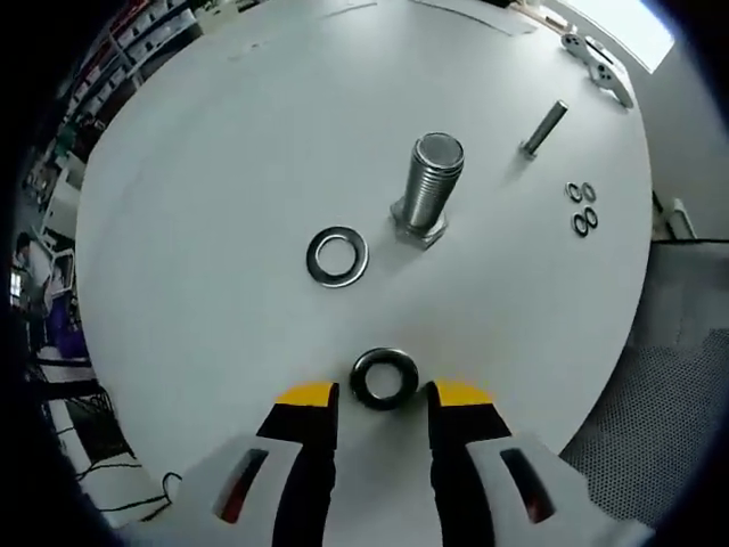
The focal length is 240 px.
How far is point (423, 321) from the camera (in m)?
0.131
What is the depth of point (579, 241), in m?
0.136
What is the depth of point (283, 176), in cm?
15.0
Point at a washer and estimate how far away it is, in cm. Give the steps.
Pixel: (327, 279)
Edges: (306, 257), (368, 257)
Size in pixels = 368 − 306 = 62 px
Actual size ≈ 3.6 cm
Depth = focal length × actual size ÷ size in pixels = 240 × 3.6 ÷ 62 = 13.9 cm
